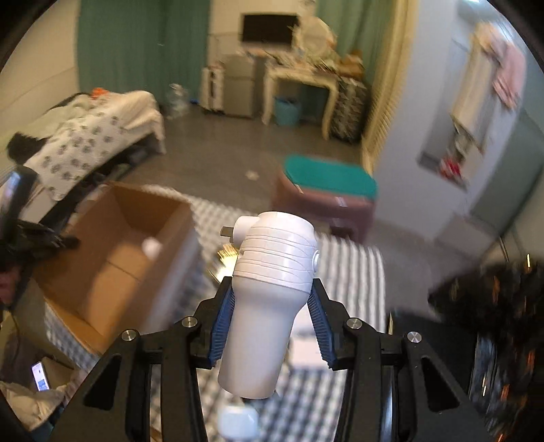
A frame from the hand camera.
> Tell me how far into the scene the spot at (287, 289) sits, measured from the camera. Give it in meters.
0.09 metres
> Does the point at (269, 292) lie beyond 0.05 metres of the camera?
yep
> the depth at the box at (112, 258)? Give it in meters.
0.30 metres
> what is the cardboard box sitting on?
It's sitting on the checked surface.
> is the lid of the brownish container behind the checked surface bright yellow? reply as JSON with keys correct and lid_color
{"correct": false, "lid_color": "teal"}
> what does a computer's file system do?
It organizes how files are stored, named and found on a drive.
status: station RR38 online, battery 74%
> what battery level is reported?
74%
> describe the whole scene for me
A room seen from above, with a white bottle-like object in front of the camera between two dark gripper fingers. Below it is a checked surface with an open cardboard box at its left side. A bed, a desk and some hanging clothes are further back.
